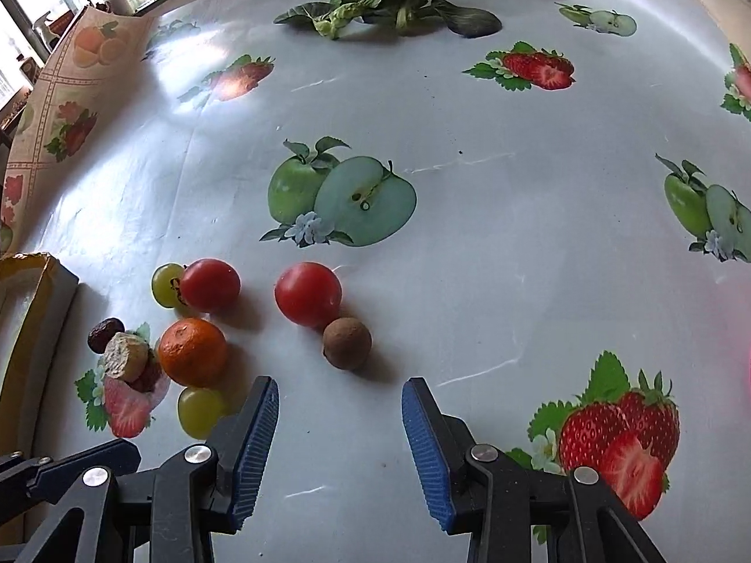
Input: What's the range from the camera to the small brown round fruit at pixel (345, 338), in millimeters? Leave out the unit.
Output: 145
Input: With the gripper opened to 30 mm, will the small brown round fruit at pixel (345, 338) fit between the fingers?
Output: yes
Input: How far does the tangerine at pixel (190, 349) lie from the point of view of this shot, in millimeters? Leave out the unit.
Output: 156
